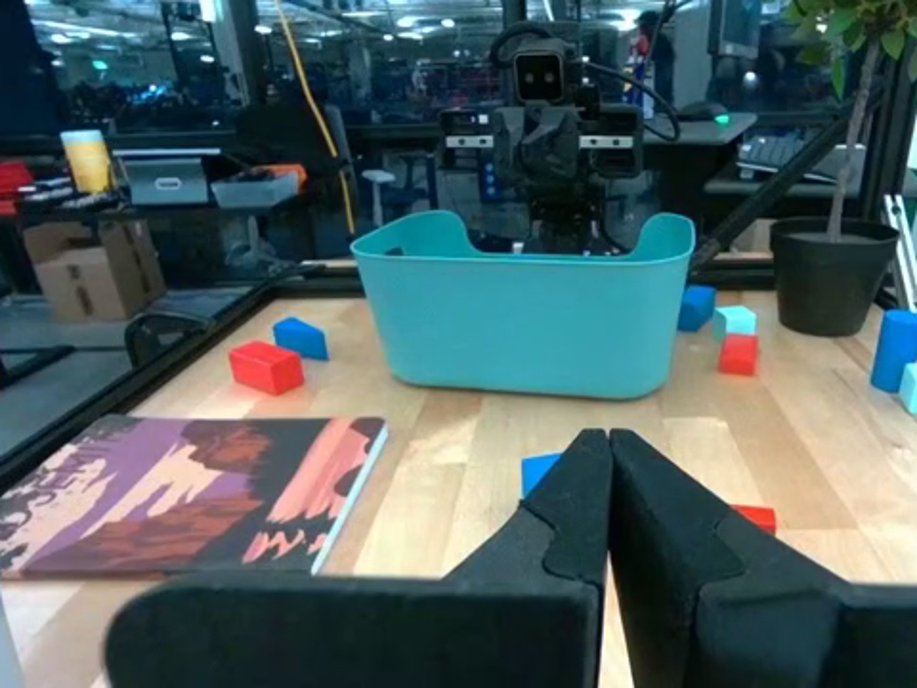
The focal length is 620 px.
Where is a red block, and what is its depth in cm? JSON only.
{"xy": [266, 365], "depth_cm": 53.1}
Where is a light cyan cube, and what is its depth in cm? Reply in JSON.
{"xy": [732, 316], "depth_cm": 61.6}
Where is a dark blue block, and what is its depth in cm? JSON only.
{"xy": [700, 295], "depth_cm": 65.8}
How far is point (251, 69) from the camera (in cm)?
325.4
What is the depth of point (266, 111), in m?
2.66
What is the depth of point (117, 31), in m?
3.20
